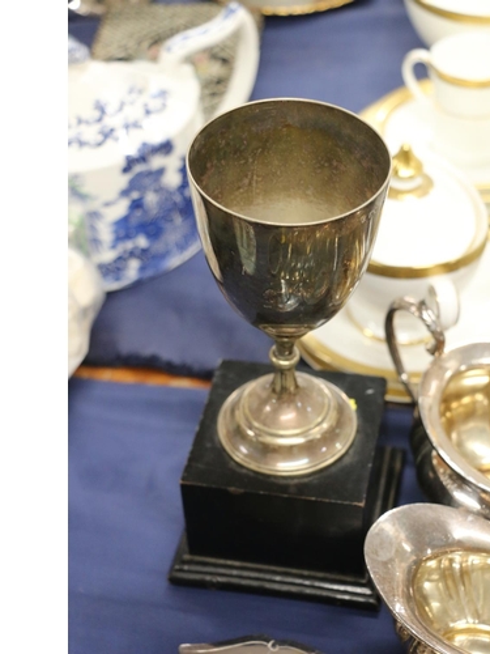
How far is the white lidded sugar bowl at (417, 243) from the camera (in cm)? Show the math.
Opposite edges: (438, 156), (381, 341)
True span ≈ 13.5 cm
Span in the image = √((438 - 381)² + (341 - 156)²) = 194 px
Focal length ≈ 910 px
Depth = focal length · true span / span in the image = 910 · 13.5 / 194 = 63.3 cm
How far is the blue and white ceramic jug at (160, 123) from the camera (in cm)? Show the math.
Opposite edges: (129, 5), (129, 285)
True span ≈ 21.6 cm
Span in the image = 285 - 5 = 280 px
Depth = focal length · true span / span in the image = 910 · 21.6 / 280 = 70.2 cm
